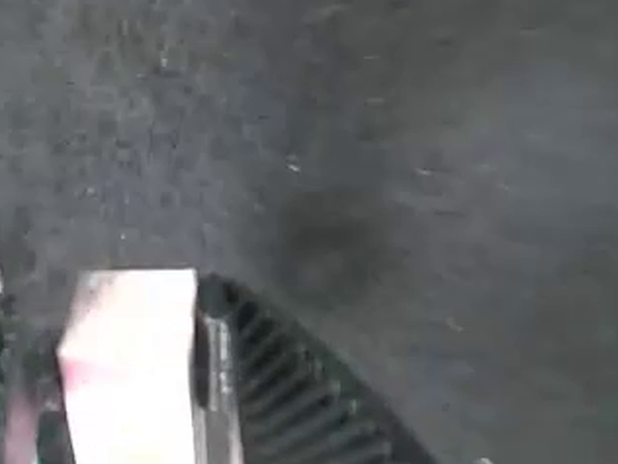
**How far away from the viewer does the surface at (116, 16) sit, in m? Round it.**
I'd say 0.14 m.

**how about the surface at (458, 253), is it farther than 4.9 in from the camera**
Yes

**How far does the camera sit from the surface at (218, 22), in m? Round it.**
Approximately 0.15 m.

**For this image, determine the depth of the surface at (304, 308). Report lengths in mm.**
181 mm or so.

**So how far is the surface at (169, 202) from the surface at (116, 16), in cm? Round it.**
Estimated: 4 cm.

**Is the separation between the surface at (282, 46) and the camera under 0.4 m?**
Yes

